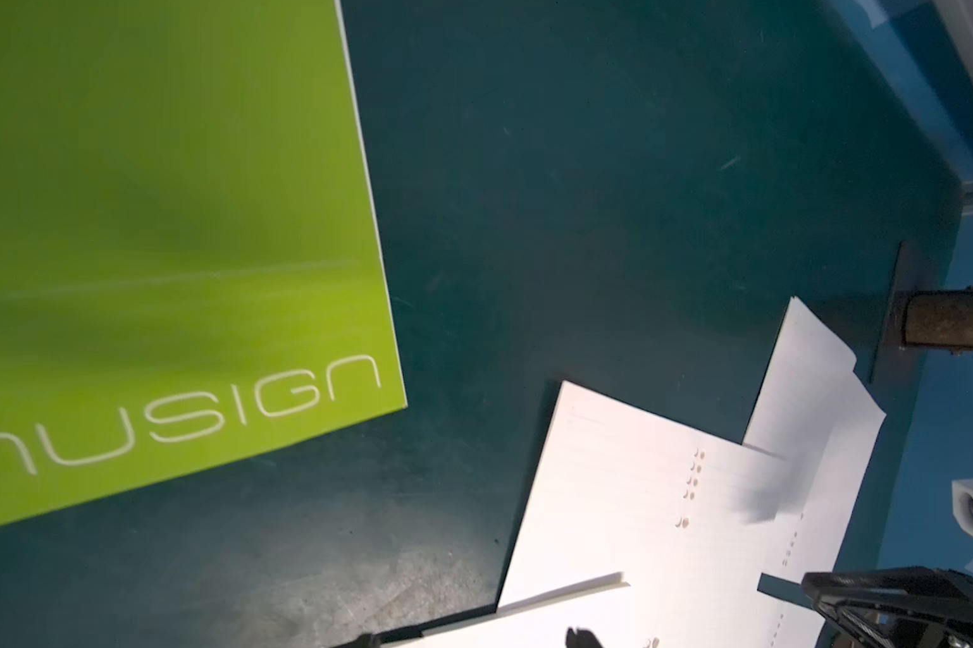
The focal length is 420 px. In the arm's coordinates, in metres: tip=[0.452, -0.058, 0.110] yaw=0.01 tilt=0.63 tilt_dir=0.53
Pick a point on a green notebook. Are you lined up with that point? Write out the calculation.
Green notebook: pixel (135, 306)
Where the gripper would land if lowered straight down: (353, 479)
Offset right in the picture ≈ -0.064 m
Offset up in the picture ≈ 0.067 m
Picture right, in the arm's axes = (cos(yaw), sin(yaw)) = (cos(0.01), sin(0.01)) = (1.000, 0.010)
Picture up, in the arm's axes = (-sin(yaw), cos(yaw)) = (-0.010, 1.000)
Move = offset right × picture right + offset up × picture up = -0.064 × (1.000, 0.010) + 0.067 × (-0.010, 1.000) = (-0.065, 0.066) m
Target = tip + move = (0.452, -0.058) + (-0.065, 0.066) = (0.387, 0.008) m
Distance to move = √((-0.065)² + 0.066²) = 0.093 m
Lined up (within 0.02 m)? 0.093 ≥ 0.02, so no
